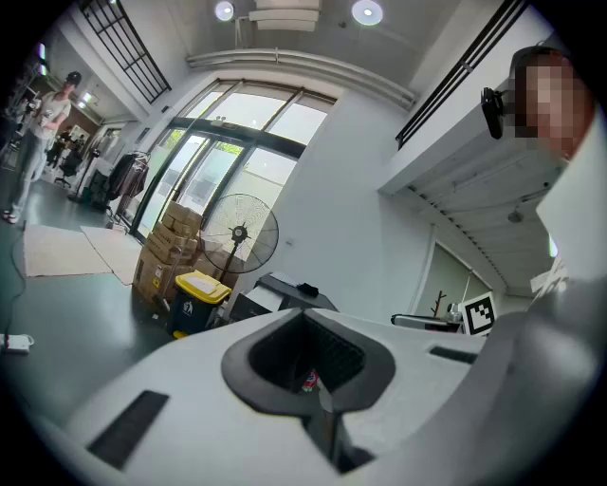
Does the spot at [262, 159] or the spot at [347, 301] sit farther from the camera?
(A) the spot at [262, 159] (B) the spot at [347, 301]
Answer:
A
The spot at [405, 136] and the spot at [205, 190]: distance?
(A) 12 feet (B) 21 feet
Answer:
A
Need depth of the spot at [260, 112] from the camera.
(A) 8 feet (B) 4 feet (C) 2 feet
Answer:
A
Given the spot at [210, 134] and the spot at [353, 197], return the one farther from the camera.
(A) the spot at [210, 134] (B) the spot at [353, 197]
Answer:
A
